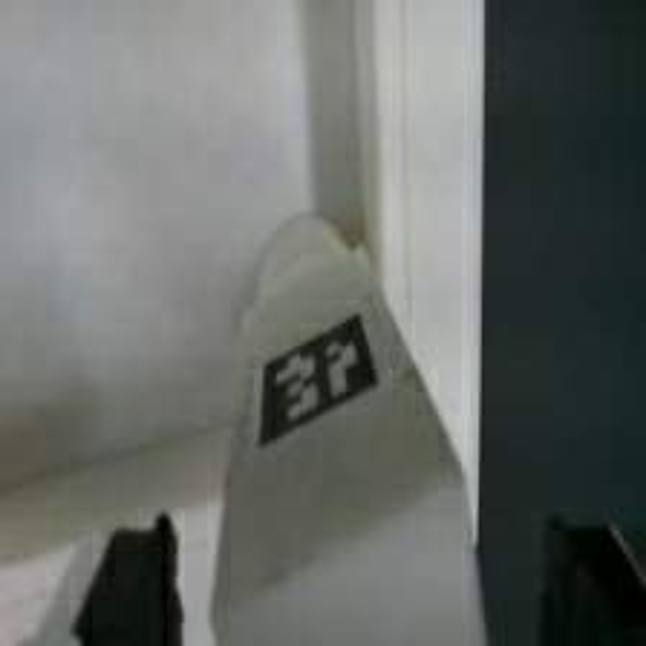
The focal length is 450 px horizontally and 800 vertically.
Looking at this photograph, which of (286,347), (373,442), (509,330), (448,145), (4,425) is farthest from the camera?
(509,330)

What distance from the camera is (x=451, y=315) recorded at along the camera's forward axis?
0.126 metres

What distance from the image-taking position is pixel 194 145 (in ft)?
0.431

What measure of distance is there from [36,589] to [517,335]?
15.6cm

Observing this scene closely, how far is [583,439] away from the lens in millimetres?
175

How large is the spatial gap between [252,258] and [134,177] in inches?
1.40

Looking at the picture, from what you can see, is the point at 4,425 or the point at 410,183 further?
the point at 4,425

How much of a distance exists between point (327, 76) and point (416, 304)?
4.6 cm

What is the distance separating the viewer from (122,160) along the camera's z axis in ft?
0.424

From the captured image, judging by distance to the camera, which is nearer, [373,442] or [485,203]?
[373,442]

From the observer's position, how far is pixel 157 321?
0.139 meters

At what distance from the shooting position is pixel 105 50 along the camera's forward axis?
12.4cm

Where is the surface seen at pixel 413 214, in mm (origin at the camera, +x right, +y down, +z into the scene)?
(23, -15, 119)

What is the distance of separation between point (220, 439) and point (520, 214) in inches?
4.22

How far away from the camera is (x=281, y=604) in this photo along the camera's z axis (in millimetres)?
55

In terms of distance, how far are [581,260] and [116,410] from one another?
0.158 m

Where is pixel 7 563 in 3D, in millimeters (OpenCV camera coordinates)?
(-89, 38, 126)

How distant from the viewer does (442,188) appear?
4.67 inches

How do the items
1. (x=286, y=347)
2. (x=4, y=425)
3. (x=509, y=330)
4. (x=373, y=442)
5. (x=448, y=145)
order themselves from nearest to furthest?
(x=373, y=442) → (x=286, y=347) → (x=448, y=145) → (x=4, y=425) → (x=509, y=330)

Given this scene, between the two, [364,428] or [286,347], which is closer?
[364,428]

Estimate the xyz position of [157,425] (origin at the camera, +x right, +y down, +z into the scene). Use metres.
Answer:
(-0.054, 0.019, 0.145)

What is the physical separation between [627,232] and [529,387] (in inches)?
1.79

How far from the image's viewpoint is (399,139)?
114 millimetres
